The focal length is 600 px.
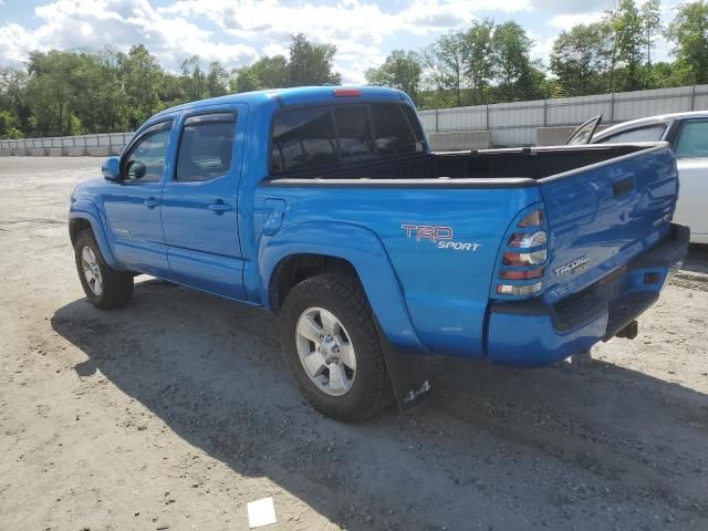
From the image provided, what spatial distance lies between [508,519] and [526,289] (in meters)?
1.04

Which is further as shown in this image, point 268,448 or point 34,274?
point 34,274

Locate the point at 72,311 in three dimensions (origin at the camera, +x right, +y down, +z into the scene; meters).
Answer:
(-2.89, 0.47, 6.18)

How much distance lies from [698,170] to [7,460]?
637cm

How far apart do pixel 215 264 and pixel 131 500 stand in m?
1.70

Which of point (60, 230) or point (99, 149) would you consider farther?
point (99, 149)

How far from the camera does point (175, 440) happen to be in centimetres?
358

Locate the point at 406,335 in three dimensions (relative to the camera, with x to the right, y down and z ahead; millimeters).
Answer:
(268, 359, 3074)

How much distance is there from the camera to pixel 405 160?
15.6ft

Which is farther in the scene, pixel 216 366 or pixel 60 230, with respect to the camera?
pixel 60 230

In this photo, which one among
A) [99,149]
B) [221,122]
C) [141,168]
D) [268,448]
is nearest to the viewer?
[268,448]

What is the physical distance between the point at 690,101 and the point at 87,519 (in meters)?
25.2

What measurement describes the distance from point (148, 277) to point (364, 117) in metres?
4.09

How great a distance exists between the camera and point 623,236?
3312 millimetres

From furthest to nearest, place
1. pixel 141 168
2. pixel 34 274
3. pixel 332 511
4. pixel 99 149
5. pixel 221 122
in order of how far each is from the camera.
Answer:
pixel 99 149
pixel 34 274
pixel 141 168
pixel 221 122
pixel 332 511

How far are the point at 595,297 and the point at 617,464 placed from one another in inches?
33.3

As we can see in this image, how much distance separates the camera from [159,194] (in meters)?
4.69

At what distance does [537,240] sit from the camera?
259 centimetres

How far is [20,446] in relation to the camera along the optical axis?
364cm

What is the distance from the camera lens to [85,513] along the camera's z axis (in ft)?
9.78

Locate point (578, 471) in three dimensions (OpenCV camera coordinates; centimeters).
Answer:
(111, 102, 299)

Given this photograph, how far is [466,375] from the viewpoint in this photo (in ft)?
13.6

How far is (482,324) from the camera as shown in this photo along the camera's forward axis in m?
2.76
